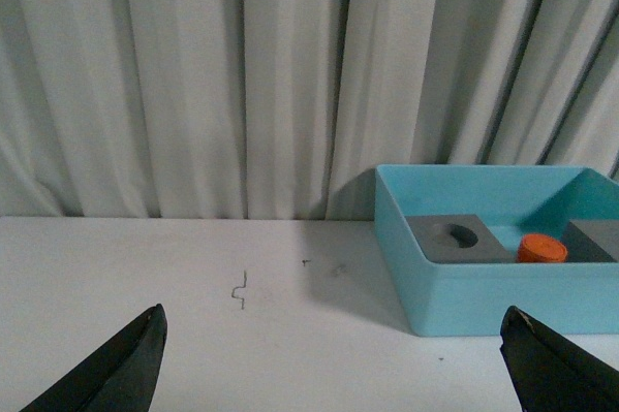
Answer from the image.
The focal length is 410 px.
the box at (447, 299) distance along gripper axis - 237 millimeters.
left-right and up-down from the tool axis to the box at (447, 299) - Right 149 millimeters, down 199 millimeters.
